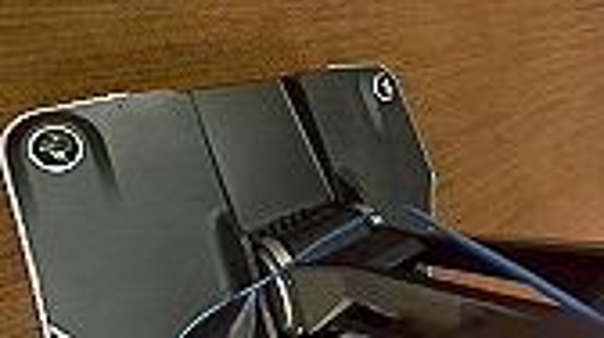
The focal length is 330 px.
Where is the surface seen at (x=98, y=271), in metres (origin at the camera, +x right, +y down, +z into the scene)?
(-0.239, 0.121, 0.385)

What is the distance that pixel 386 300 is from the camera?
0.265 meters

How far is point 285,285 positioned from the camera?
374mm

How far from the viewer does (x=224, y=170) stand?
0.501 meters

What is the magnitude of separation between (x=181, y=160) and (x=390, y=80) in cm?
42.6

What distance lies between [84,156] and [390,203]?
474mm

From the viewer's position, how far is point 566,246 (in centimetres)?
24.3

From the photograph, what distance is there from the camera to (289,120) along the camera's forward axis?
580 millimetres

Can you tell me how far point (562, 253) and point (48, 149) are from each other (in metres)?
0.506

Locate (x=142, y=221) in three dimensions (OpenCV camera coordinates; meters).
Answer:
(-0.201, 0.065, 0.412)

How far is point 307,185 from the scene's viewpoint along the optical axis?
1.820 ft

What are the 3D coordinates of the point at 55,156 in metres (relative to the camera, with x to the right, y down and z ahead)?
(-0.283, -0.015, 0.375)

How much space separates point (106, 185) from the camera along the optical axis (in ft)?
1.319

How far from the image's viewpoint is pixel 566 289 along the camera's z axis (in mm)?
230

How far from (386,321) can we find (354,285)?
45mm

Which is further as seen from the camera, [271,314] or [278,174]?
[278,174]

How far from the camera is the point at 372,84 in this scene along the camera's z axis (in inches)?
24.86

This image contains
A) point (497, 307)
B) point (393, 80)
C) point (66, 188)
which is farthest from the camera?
point (393, 80)

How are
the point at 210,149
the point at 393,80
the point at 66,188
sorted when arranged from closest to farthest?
the point at 66,188, the point at 210,149, the point at 393,80

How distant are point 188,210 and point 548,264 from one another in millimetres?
386

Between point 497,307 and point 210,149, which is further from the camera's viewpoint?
point 210,149
